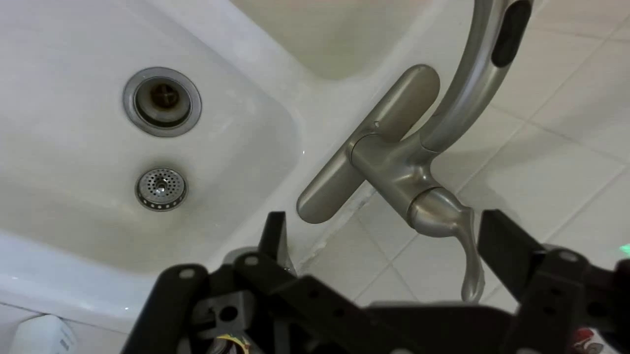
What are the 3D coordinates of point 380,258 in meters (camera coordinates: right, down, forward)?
(0.079, 0.099, 0.452)

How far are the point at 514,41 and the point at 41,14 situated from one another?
22.11 inches

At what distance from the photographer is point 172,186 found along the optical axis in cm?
61.6

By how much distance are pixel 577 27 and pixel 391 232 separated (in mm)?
311

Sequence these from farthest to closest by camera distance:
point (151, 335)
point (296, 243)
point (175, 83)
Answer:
point (175, 83)
point (296, 243)
point (151, 335)

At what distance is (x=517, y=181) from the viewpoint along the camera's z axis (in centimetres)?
36.8

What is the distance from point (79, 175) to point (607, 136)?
0.693m

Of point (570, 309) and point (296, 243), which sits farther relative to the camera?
point (296, 243)

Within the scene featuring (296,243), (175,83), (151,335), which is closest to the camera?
(151,335)

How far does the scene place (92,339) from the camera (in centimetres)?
54.1

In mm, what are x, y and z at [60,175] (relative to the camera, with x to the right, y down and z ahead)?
(-407, -6, 573)

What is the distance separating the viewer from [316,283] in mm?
97

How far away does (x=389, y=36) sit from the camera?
46.3 centimetres

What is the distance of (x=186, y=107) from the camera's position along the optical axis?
590 mm

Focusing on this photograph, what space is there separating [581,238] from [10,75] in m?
0.700

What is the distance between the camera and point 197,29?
39.4 centimetres

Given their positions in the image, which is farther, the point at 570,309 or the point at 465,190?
the point at 465,190

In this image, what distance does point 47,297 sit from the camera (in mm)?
501

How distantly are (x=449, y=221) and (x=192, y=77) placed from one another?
445 millimetres

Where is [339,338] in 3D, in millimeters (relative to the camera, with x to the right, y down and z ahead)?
(5, 34, 76)

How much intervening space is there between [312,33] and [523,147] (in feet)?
1.183

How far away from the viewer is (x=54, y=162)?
564mm

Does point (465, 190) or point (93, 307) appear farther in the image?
point (93, 307)
